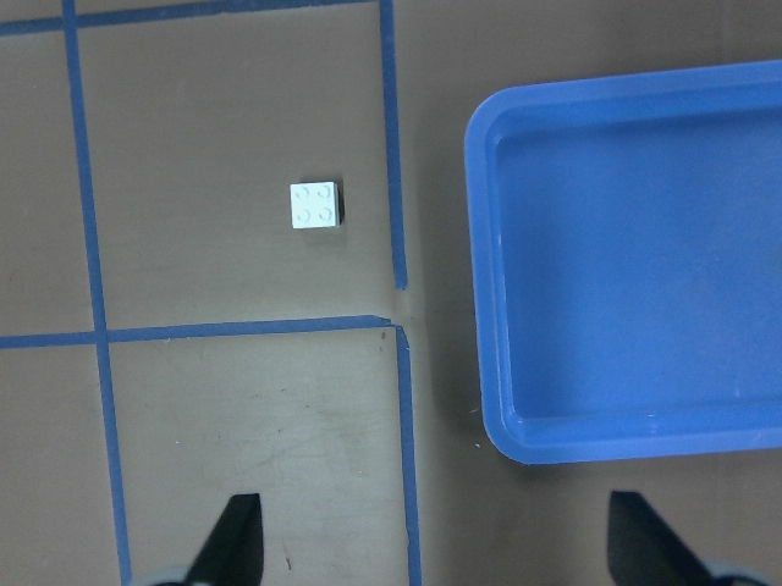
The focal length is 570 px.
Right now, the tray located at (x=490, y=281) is 27cm from the gripper tips.
